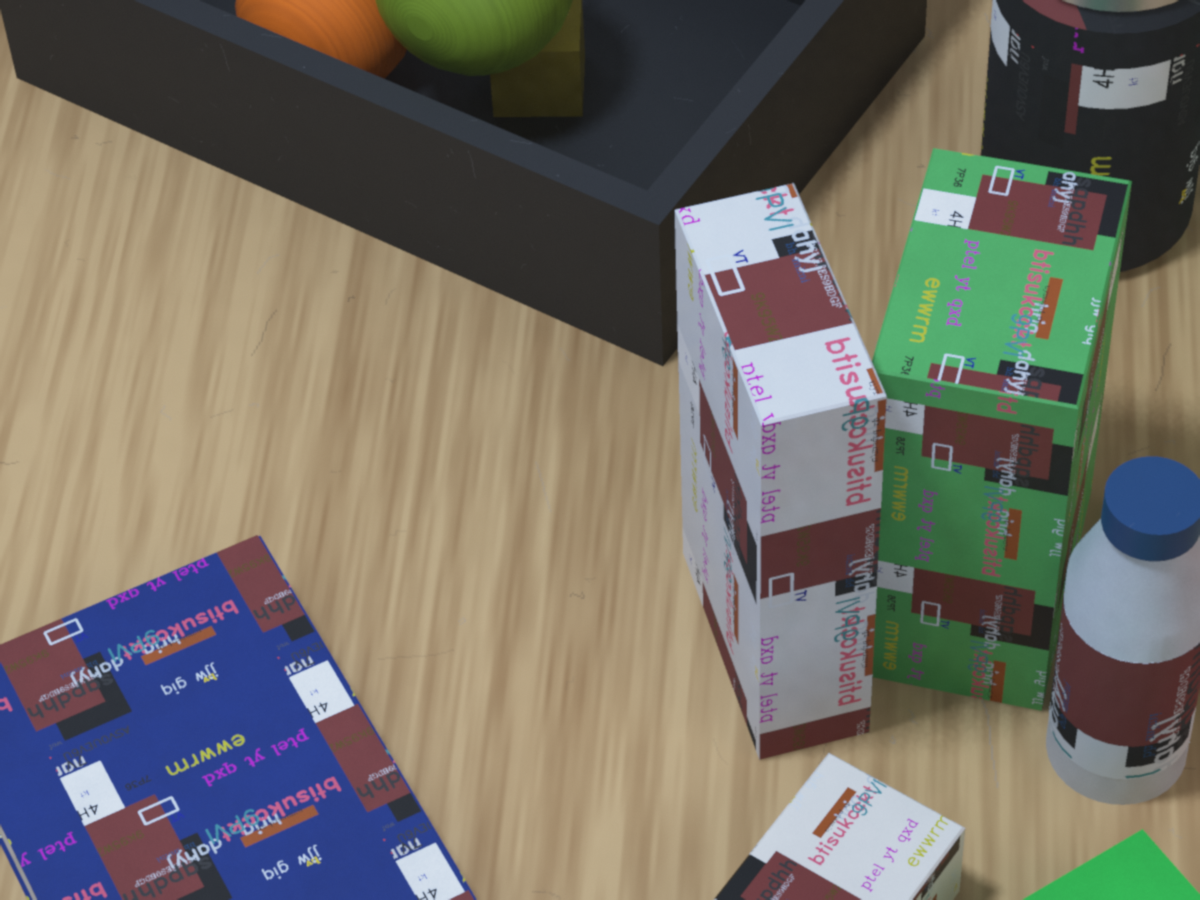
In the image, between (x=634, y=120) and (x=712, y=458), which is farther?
(x=634, y=120)

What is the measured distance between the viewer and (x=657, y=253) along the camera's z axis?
1.146m

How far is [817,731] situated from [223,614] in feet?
0.656

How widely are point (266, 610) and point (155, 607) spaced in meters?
0.037

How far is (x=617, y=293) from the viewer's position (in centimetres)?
117.6

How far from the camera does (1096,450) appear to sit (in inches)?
44.49

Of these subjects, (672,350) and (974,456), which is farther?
(672,350)

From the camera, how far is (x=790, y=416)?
94.9cm

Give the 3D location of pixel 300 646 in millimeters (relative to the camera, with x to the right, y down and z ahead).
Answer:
(-98, 64, 1074)

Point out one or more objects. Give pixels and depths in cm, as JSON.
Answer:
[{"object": "bottle", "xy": [1130, 639], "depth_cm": 99.7}]

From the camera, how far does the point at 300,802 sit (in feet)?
3.397

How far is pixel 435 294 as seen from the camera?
47.97 inches

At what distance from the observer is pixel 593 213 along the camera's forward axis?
115.0 cm

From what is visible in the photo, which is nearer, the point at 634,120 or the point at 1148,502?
the point at 1148,502

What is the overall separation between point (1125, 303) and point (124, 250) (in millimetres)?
375

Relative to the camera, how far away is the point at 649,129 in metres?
1.265

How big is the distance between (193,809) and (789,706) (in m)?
0.194

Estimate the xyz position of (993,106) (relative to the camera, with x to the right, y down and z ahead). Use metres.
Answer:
(0.142, -0.124, 1.179)
